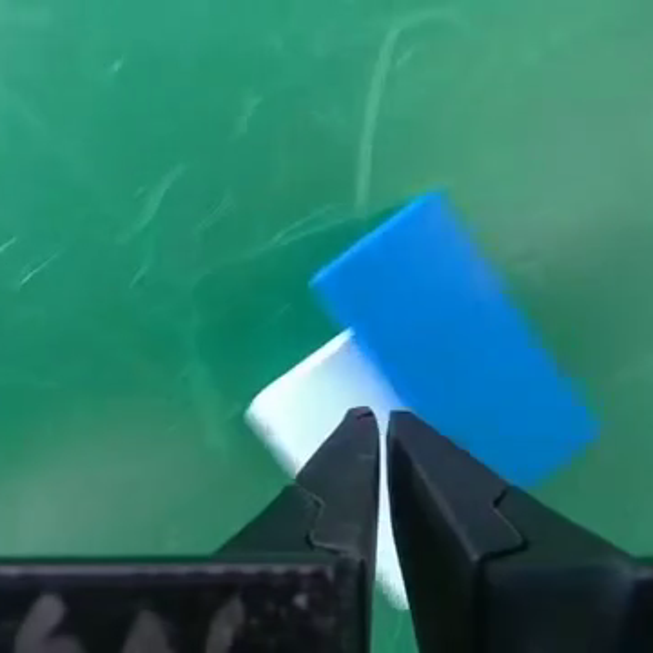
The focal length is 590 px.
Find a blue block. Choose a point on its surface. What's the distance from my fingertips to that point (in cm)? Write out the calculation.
Where the fingertips would meet: at (384, 433), depth ≈ 11.0 cm
Blue block: at (410, 289), depth ≈ 11.1 cm
Forward = object depth - fingertip depth = 11.1 - 11.0 = 0.1 cm
Right of the fingertips ≈ 0.5 cm
Down from the fingertips ≈ -2.7 cm
Distance = sqrt(forward^2 + right^2 + down^2) = sqrt(0.1^2 + 0.5^2 + (-2.7)^2) = 2.7 cm
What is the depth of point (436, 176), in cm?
14.4
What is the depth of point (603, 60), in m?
0.143
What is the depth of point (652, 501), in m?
0.157
